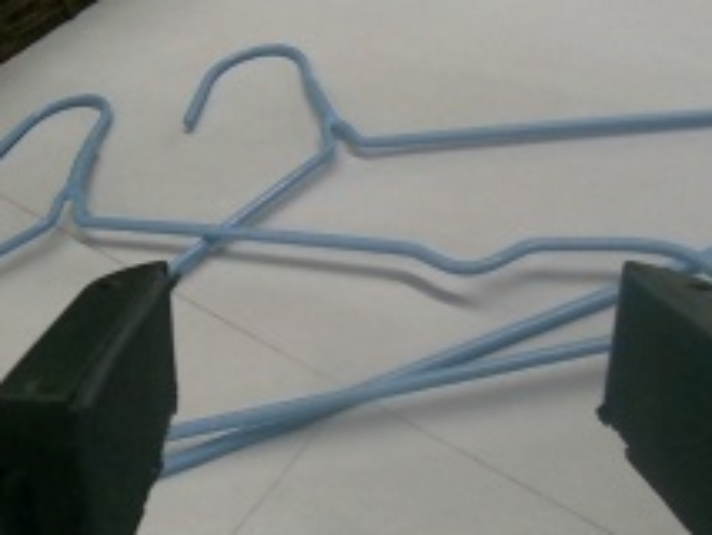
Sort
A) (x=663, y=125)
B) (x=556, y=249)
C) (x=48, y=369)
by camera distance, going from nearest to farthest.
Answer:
(x=48, y=369)
(x=556, y=249)
(x=663, y=125)

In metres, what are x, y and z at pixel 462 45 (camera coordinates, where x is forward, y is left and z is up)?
(0.313, -0.045, 0.095)

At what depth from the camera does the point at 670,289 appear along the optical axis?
0.304ft

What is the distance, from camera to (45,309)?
0.250m

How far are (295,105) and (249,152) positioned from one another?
3.3 centimetres

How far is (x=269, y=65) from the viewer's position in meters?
0.331

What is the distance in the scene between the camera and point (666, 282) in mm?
95

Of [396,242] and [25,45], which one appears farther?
[25,45]

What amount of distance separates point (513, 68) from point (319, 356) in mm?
151

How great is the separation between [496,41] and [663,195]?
11.1cm

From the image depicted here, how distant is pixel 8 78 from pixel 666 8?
0.313 metres

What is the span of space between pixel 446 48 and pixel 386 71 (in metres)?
0.028

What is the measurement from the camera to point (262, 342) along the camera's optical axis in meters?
0.222

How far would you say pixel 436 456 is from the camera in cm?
18.8

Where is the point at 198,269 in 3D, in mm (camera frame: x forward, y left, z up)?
(249, 54, -1)

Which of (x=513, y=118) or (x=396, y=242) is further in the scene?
(x=513, y=118)

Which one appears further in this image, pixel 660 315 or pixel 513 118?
pixel 513 118

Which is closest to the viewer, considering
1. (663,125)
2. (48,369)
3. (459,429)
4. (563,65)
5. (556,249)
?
(48,369)

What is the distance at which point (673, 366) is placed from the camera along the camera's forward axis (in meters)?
0.088

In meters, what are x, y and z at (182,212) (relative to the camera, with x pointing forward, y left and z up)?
(0.272, 0.066, 0.021)

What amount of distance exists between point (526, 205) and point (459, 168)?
0.030m

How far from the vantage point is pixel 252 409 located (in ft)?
0.661

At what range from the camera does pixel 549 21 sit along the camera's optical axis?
1.024 feet
